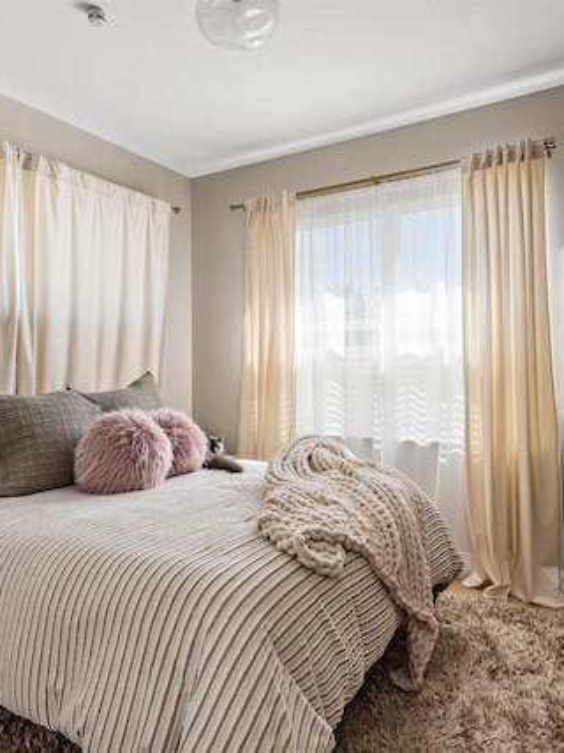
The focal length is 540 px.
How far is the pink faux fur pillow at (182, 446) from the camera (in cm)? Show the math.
Edge pixels: (168, 407), (190, 472)
Actual size ≈ 32.8 cm
Size in pixels = √((190 - 168)² + (472 - 407)²) = 69 px
Depth = focal length × actual size / size in pixels = 540 × 32.8 / 69 = 256.7 cm
